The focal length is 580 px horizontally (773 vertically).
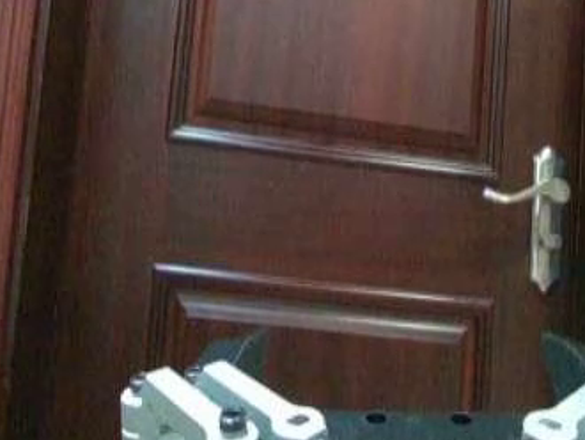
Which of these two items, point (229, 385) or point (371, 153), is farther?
point (371, 153)

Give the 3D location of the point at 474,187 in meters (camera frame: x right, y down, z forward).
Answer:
(0.251, -0.034, 0.767)

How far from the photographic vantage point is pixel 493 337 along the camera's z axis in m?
0.764

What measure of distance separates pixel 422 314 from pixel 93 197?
1.456 feet

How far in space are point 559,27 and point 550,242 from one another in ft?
0.757

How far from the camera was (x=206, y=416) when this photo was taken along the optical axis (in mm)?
151

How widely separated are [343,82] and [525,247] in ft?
0.996

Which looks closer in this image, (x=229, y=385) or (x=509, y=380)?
(x=229, y=385)

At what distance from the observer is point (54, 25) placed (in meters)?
0.709

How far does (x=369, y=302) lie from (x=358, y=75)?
0.231 m

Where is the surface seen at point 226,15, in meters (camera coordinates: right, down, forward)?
(-0.086, -0.208, 0.779)

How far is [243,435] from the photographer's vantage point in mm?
142

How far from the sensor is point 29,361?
2.386 ft

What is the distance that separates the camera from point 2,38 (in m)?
0.685

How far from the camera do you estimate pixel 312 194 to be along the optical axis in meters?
0.775

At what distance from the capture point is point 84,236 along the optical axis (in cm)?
78.2

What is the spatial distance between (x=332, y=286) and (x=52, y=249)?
1.130 ft

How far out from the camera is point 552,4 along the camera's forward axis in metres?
0.762

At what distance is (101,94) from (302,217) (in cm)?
28.5

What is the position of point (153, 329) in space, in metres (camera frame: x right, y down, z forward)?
(-0.172, 0.101, 0.780)
